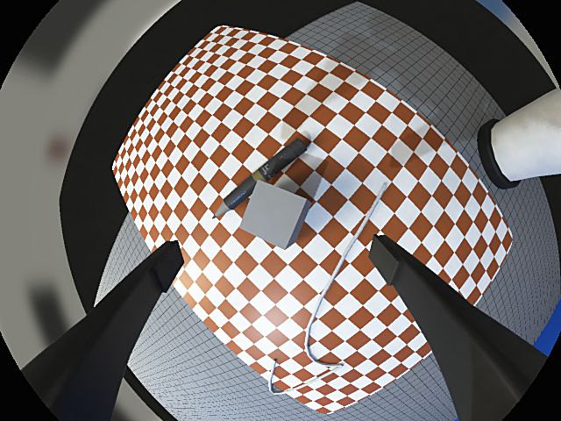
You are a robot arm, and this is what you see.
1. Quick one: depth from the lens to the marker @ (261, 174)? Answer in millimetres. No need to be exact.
180 mm
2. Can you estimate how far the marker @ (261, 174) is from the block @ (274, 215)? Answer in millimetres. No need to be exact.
52 mm
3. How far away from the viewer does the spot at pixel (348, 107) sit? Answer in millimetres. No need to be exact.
175 mm
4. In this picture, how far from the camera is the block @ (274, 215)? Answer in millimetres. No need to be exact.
147 mm
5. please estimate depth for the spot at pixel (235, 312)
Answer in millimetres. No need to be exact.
200 mm
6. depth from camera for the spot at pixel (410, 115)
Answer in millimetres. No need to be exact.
157 mm
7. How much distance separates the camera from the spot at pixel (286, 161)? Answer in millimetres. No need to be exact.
177 mm
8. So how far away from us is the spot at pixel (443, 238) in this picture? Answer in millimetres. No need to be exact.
145 mm
